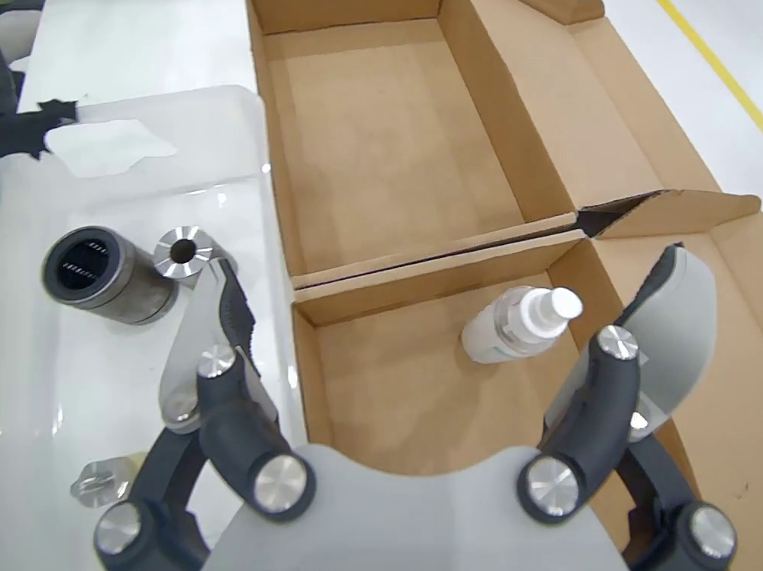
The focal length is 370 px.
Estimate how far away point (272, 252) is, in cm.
20.4
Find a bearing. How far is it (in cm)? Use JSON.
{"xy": [105, 279], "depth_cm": 21.2}
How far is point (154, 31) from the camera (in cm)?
38.3
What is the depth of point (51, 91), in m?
0.339
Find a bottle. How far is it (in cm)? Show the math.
Location: (521, 322)
Edges: (499, 296), (544, 352)
Apparent size = sqrt((544 - 499)^2 + (352 - 296)^2) = 72 px
Actual size ≈ 3.9 cm
Distance = focal length * actual size / apparent size = 370 * 3.9 / 72 = 20.0 cm
